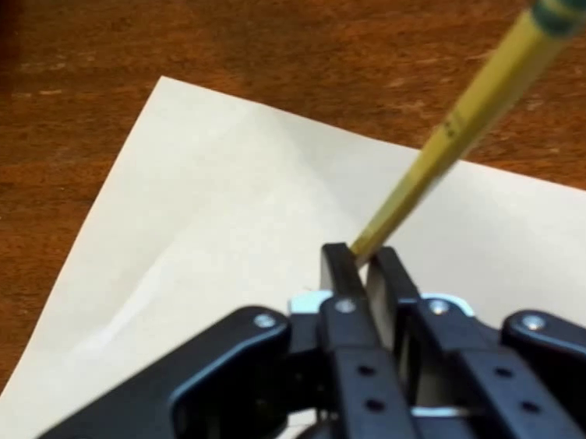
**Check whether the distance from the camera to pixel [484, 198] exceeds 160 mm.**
Yes.

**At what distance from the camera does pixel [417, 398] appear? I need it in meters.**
0.130

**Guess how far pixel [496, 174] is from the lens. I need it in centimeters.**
23.6

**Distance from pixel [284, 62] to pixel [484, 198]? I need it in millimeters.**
112

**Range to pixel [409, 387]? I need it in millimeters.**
132

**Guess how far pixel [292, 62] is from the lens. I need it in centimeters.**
27.3

